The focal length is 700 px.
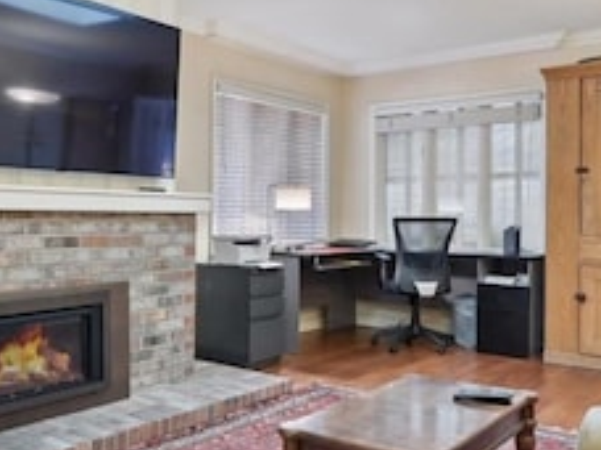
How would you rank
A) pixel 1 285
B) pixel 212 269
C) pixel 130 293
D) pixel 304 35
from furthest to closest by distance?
pixel 304 35 → pixel 212 269 → pixel 130 293 → pixel 1 285

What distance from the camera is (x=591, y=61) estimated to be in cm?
479

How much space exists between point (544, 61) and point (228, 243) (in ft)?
9.16

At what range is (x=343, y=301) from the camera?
615cm

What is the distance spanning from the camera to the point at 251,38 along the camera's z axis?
5.16 m

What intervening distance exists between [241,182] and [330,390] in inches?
79.4

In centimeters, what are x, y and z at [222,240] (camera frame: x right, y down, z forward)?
(-56, 10, 483)

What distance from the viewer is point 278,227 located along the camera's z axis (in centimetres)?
582

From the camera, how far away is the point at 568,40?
5.29 m

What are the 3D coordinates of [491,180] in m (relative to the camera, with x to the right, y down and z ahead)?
(1.52, -0.38, 5.80)

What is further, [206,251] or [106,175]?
[206,251]

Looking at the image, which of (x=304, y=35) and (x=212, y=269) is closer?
(x=212, y=269)

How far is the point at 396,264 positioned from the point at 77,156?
2.83 meters

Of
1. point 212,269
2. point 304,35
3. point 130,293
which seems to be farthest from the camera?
point 304,35

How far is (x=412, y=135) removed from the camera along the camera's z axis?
20.2 feet

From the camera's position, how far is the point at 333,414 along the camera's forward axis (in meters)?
2.25

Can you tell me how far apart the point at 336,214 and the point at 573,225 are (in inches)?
86.8

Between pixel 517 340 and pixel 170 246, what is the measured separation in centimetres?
268

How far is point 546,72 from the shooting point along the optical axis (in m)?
4.87

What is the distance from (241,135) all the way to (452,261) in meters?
1.94

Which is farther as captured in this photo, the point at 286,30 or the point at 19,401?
the point at 286,30

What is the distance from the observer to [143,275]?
143 inches

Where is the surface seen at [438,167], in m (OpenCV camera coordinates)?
(1.15, -0.51, 6.03)
